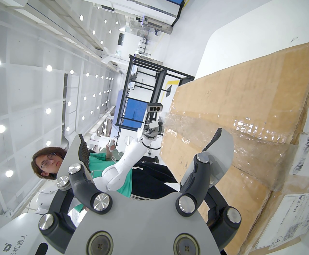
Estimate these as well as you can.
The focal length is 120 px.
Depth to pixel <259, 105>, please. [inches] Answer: 4.9 in
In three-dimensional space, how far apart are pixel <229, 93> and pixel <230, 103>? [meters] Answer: 0.017 m
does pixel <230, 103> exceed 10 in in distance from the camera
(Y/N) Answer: N
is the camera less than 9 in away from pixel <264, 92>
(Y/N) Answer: Y
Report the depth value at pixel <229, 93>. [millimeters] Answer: 170 mm
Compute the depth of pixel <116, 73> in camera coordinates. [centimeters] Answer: 609.1 cm
